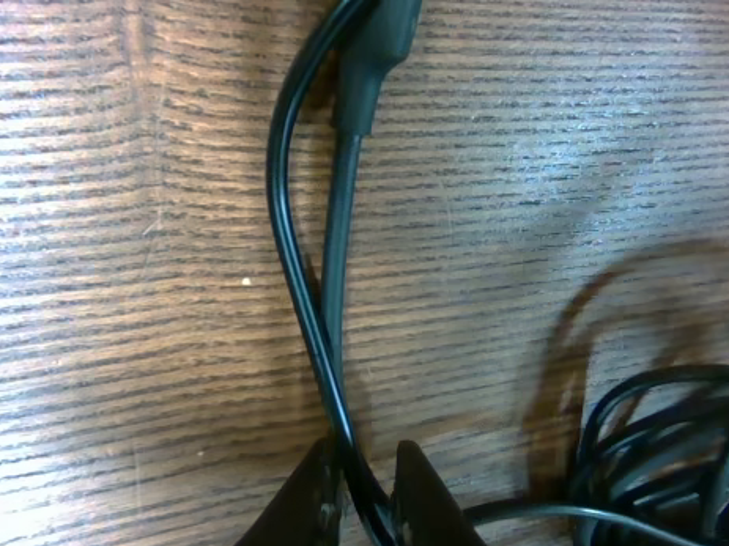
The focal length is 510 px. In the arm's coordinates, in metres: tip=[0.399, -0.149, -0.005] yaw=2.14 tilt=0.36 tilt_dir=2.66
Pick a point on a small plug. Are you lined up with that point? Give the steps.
Small plug: pixel (377, 46)
Spot straight below the gripper: (362, 455)
Gap right in the image ~ 0.001 m
Gap up in the image ~ 0.072 m
Image right, in the arm's axes = (cos(yaw), sin(yaw)) = (cos(2.14), sin(2.14)) = (-0.539, 0.842)
Image up, in the arm's axes = (-sin(yaw), cos(yaw)) = (-0.842, -0.539)
Move = gap right * image right + gap up * image up = 0.001 * (-0.539, 0.842) + 0.072 * (-0.842, -0.539) = (-0.061, -0.038) m
Target = tip + move = (0.399, -0.149) + (-0.061, -0.038) = (0.338, -0.187) m
Distance to move = sqrt((-0.061)**2 + (-0.038)**2) = 0.072 m
Lined up (within 0.02 m)? 0.072 >= 0.02, so no
